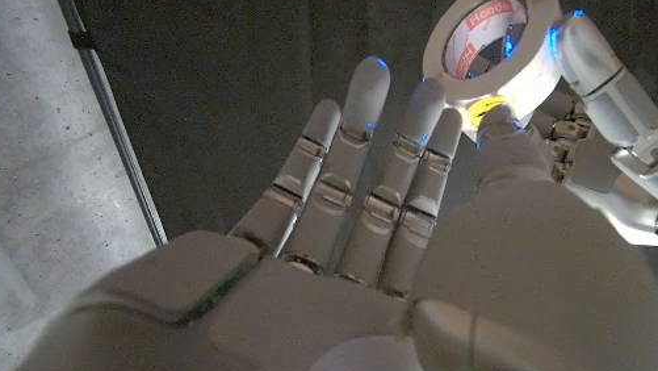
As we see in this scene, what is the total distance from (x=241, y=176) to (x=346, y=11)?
1.261ft

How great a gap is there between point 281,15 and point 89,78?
14.93 inches

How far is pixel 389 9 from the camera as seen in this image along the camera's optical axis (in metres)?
0.505

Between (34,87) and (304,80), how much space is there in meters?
0.449

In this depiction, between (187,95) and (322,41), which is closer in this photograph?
(322,41)

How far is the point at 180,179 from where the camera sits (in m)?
0.721

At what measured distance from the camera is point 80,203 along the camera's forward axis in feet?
2.271

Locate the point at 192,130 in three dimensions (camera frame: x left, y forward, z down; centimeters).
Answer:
(27.2, 65.8, -9.9)

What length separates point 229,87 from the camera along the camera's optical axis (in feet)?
1.986

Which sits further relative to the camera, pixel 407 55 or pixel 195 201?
pixel 195 201

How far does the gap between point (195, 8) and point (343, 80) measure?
0.264m

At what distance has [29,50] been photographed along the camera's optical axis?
22.66 inches

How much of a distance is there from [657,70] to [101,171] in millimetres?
1140

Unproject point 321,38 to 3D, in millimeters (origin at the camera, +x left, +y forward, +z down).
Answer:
(8, 542, -235)

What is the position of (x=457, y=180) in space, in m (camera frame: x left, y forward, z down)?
(-0.292, 0.625, -0.009)

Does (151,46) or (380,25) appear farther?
(151,46)

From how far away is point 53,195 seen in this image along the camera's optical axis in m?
0.634

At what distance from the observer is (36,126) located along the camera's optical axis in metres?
0.598

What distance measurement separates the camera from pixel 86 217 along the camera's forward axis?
706mm

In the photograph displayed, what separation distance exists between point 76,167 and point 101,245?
0.179 meters

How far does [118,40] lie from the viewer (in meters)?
0.591
